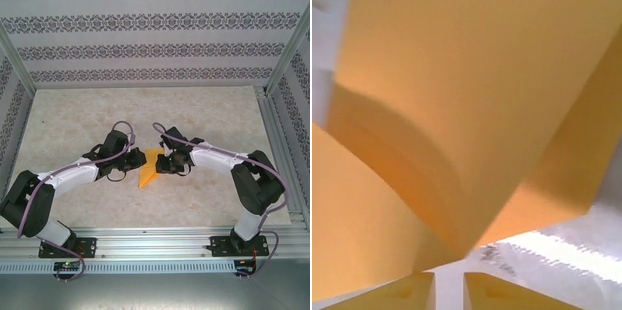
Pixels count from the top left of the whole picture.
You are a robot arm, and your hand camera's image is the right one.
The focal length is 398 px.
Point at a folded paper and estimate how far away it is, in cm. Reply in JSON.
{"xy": [508, 26], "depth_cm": 11.0}
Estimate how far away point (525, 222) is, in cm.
12.0
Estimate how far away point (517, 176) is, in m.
0.118
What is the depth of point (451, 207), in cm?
13.0
